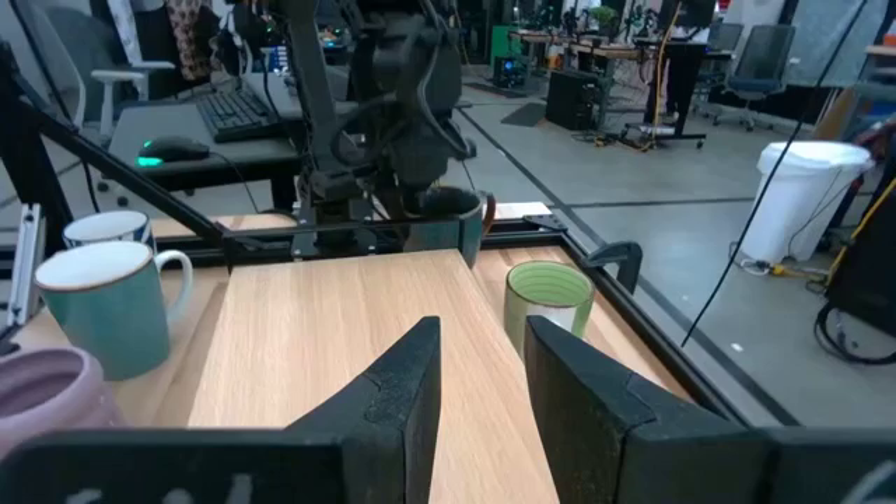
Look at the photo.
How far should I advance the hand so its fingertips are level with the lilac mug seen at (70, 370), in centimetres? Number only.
20
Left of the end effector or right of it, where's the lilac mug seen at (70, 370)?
left
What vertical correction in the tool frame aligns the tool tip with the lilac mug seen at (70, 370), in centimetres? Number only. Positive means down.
15
